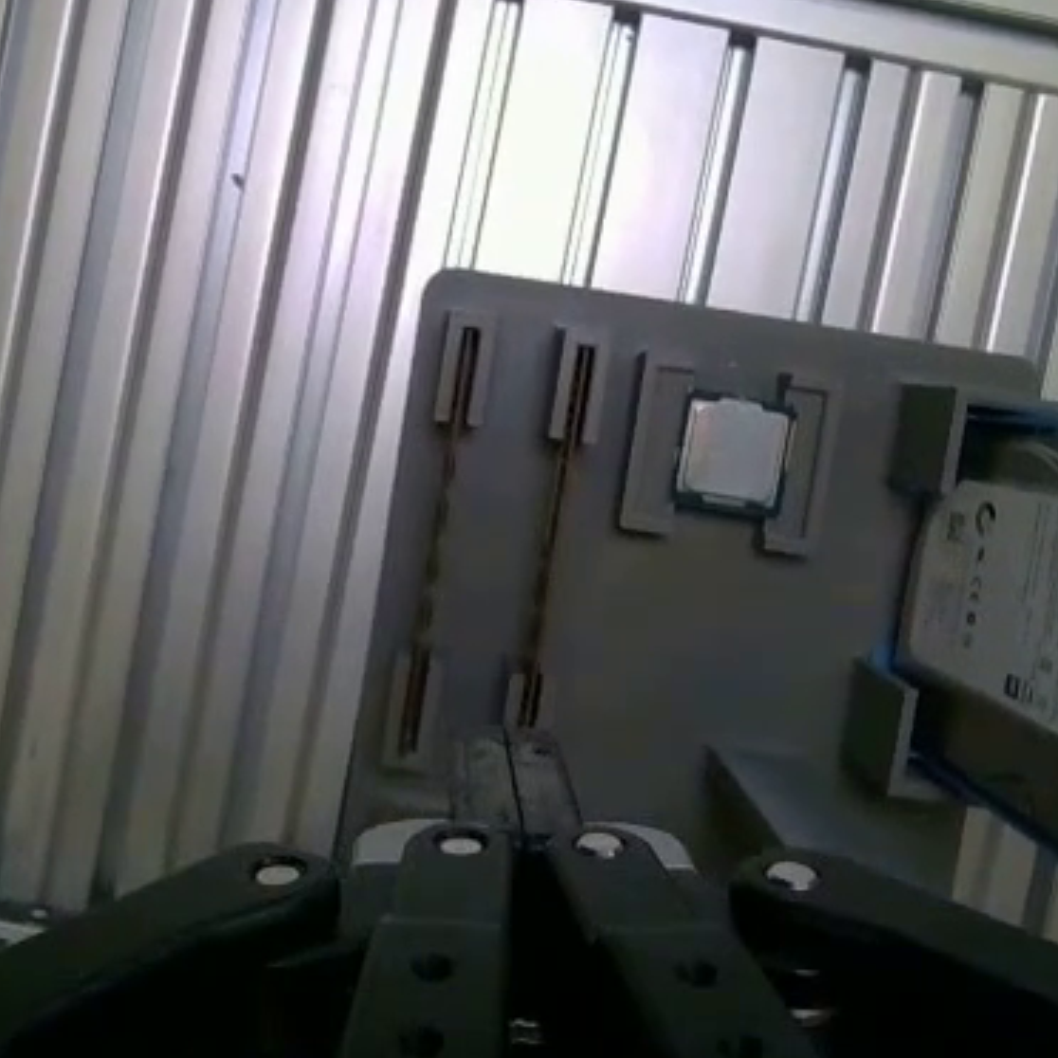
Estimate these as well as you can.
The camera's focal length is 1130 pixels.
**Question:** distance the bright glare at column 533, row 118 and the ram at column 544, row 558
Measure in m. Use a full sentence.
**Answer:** Measured in 3D, the distance from the bright glare at column 533, row 118 to the ram at column 544, row 558 is 0.145 metres.

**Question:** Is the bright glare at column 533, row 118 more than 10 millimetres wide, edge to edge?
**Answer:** Yes

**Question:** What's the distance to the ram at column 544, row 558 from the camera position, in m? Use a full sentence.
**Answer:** Looking through the camera, the ram at column 544, row 558 is about 0.364 metres away.

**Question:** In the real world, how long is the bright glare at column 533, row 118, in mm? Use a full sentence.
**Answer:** Measured along its longest side, the bright glare at column 533, row 118 is about 92 millimetres.

